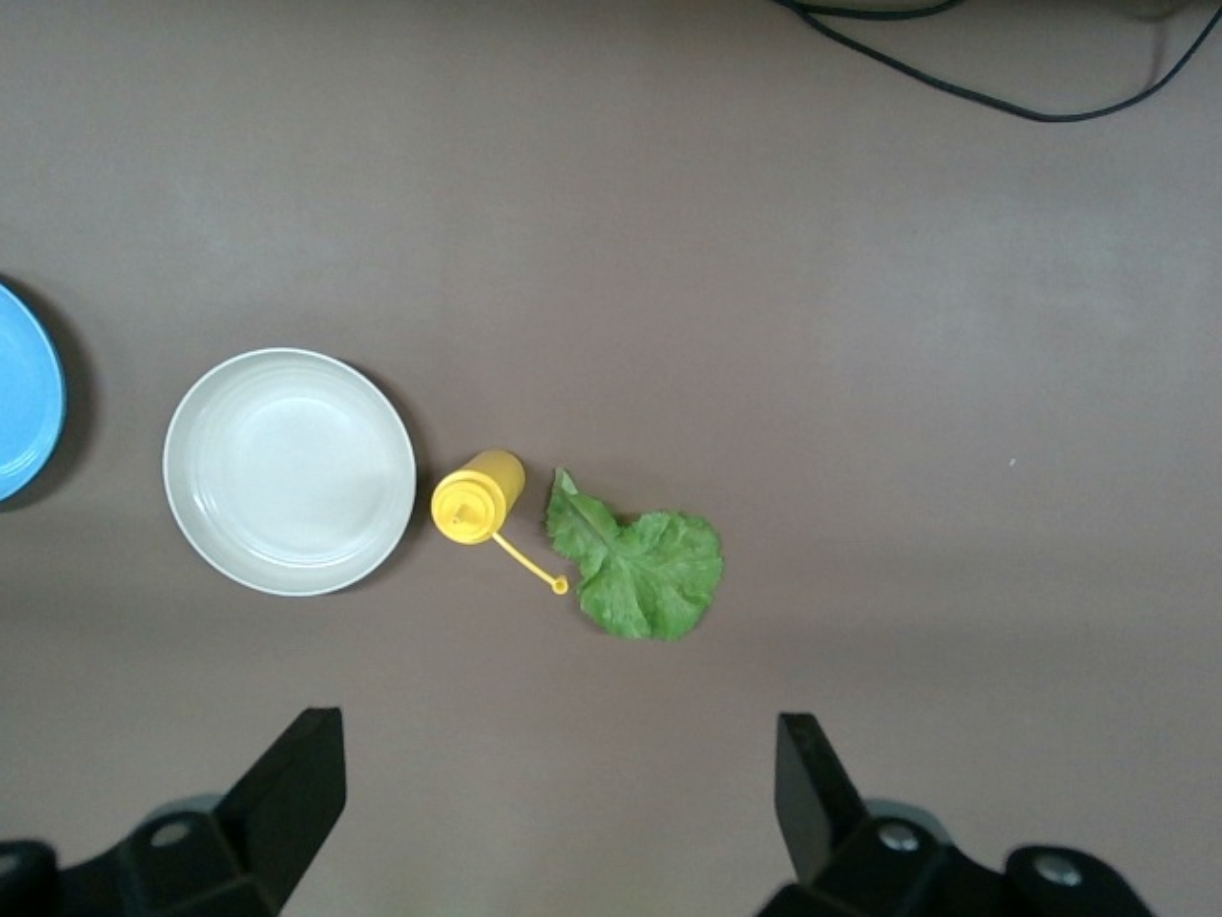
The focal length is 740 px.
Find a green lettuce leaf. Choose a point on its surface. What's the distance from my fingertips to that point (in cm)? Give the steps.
Where the fingertips would meet: at (566, 730), depth ≈ 16.4 cm
Green lettuce leaf: at (652, 572), depth ≈ 60.2 cm
Forward = object depth - fingertip depth = 60.2 - 16.4 = 43.8 cm
Right of the fingertips ≈ 4.0 cm
Down from the fingertips ≈ 3.0 cm
Distance = √(forward² + right² + down²) = √(43.8² + 4.0² + 3.0²) = 44.1 cm
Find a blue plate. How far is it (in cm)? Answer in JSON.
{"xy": [31, 377], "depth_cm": 57.5}
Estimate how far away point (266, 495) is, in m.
0.597
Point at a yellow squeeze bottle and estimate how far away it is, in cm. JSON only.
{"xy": [472, 497], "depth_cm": 45.5}
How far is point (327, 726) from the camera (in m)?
0.142
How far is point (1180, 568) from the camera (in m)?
0.628
